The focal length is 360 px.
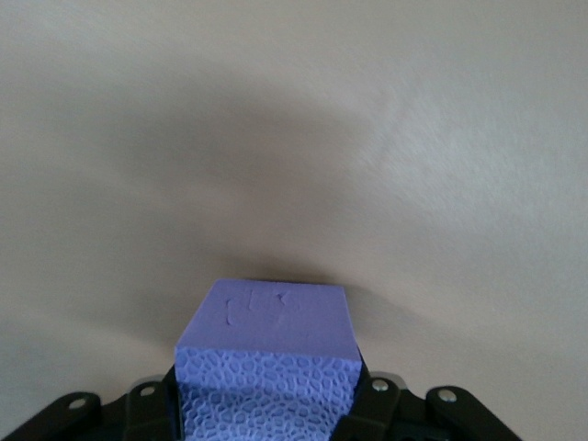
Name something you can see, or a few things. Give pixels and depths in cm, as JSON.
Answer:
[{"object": "purple block", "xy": [265, 354], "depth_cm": 11.1}]

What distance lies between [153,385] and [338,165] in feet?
0.381

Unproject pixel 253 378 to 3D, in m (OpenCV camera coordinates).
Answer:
(-0.014, 0.050, 0.114)

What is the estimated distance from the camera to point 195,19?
0.156 m

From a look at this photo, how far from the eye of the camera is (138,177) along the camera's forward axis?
175mm

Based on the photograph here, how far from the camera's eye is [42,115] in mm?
170

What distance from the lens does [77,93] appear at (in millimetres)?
167

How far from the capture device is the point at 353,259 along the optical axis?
0.583 feet

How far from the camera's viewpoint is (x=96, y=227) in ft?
0.597

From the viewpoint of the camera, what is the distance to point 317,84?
16.0 cm

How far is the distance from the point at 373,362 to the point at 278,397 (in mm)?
91

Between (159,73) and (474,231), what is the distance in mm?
166

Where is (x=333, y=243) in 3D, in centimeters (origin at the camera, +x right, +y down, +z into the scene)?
(1.8, 1.1, 17.6)

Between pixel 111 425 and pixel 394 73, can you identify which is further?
pixel 394 73

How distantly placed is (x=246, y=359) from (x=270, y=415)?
2.2cm

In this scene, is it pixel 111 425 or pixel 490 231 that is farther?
pixel 490 231

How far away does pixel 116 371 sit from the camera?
202mm

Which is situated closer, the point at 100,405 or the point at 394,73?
the point at 100,405
